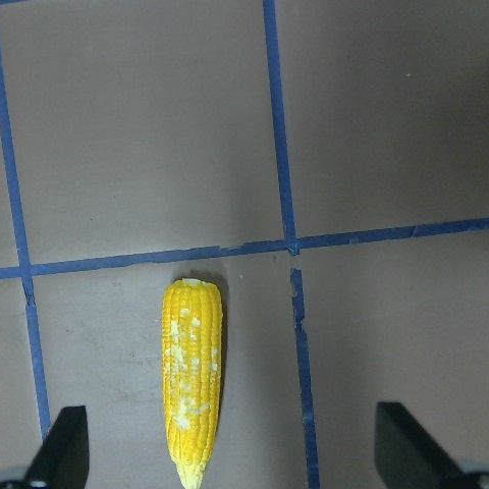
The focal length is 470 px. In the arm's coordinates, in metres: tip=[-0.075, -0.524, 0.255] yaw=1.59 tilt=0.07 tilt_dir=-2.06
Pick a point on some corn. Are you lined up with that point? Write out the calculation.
Corn: pixel (192, 313)
Where the gripper would land: (224, 290)
Error right in the picture ≈ -0.026 m
Error up in the picture ≈ -0.010 m
Picture right, in the arm's axes = (cos(yaw), sin(yaw)) = (cos(1.59), sin(1.59)) = (-0.019, 1.000)
Picture up, in the arm's axes = (-sin(yaw), cos(yaw)) = (-1.000, -0.019)
Move = error right × picture right + error up × picture up = -0.026 × (-0.019, 1.000) + (-0.010) × (-1.000, -0.019) = (0.010, -0.026) m
Target = tip + move = (-0.075, -0.524) + (0.010, -0.026) = (-0.065, -0.550) m
Length of the move = √(0.010² + (-0.026)²) = 0.028 m
Lined up (within 0.02 m)? 0.028 ≥ 0.02, so no
